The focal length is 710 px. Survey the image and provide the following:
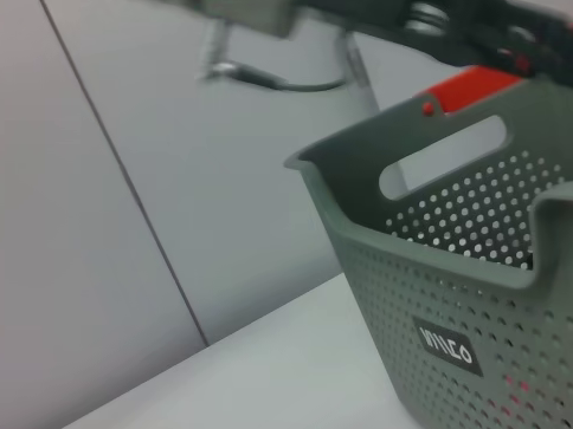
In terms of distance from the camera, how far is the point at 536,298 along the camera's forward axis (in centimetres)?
25.0

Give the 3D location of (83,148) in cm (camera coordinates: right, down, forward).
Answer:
(-21.0, -6.8, 75.7)

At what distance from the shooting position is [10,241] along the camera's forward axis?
2.441 feet

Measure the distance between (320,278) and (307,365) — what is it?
0.780ft

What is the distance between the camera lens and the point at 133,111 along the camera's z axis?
76.6 cm

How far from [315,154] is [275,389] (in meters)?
0.235

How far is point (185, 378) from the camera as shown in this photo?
0.721m

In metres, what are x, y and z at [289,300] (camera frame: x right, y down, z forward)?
(0.004, 0.104, 0.857)

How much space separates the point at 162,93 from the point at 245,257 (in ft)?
0.673

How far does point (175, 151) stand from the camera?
787 mm

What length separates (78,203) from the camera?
76.4 cm

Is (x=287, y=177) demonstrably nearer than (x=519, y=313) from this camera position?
No

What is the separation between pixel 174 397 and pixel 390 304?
1.175 ft

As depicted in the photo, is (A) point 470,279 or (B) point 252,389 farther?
(B) point 252,389

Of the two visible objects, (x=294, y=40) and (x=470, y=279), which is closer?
(x=470, y=279)

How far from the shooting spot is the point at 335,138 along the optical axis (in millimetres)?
494

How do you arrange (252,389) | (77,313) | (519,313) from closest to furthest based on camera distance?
(519,313) → (252,389) → (77,313)

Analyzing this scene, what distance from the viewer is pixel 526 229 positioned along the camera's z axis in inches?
21.69

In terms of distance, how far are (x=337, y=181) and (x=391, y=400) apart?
0.551 feet

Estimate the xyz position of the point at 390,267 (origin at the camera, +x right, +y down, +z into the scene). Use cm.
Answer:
(5.3, 2.7, 36.5)

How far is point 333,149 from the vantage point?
49.3cm

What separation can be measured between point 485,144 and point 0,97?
1.558ft

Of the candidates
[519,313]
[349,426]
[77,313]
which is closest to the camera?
[519,313]
